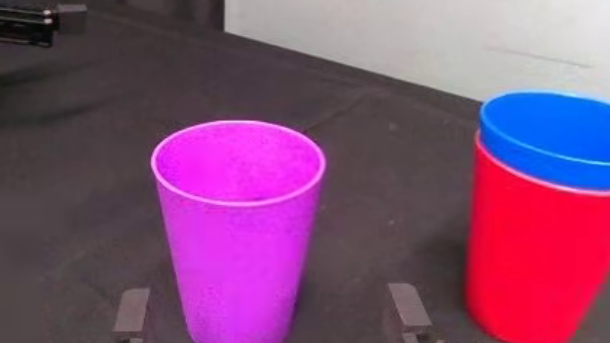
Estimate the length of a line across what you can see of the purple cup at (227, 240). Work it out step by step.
Physical size ≈ 5.3 cm
Edges: (172, 253), (311, 223)
Size in the image = √((311 − 172)² + (253 − 223)²) = 142 px
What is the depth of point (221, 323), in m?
0.22
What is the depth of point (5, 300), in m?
0.26
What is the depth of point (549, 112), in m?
0.24
